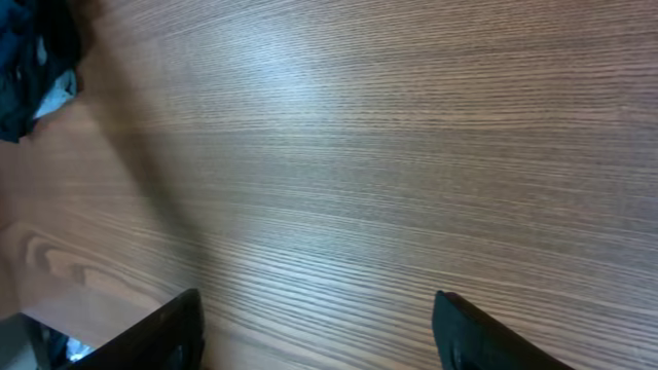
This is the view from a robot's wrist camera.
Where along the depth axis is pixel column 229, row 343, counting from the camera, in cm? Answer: 43.2 centimeters.
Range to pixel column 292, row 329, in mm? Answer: 375 millimeters.
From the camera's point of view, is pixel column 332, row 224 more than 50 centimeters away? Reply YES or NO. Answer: NO.
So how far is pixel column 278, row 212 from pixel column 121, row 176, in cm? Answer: 25.8 centimeters.
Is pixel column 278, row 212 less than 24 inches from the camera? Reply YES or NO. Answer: YES.
